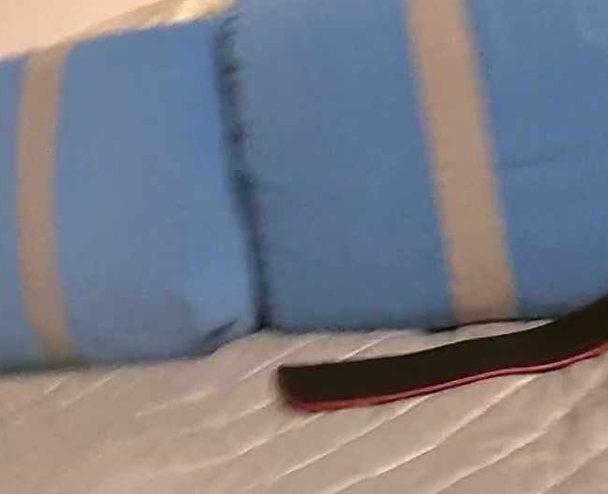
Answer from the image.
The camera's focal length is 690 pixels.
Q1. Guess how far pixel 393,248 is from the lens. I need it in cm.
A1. 52 centimetres.

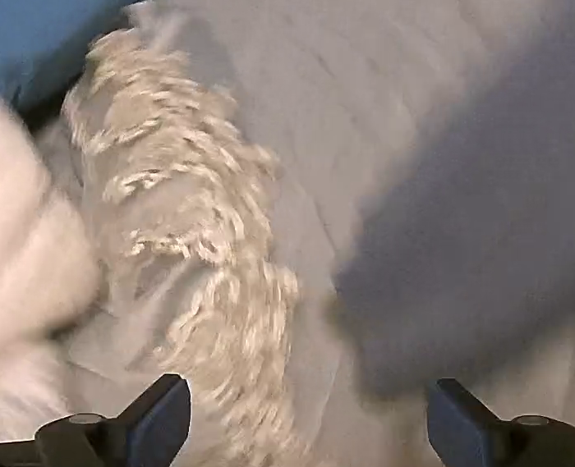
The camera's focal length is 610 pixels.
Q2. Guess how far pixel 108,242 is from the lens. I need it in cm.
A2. 34 centimetres.

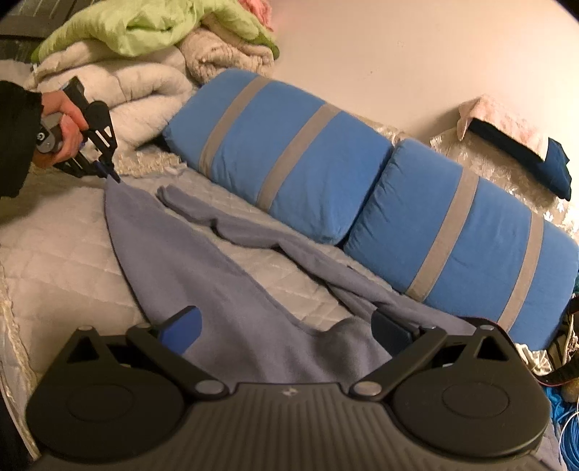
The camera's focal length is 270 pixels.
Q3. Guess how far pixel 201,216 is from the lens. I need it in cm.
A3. 44 centimetres.

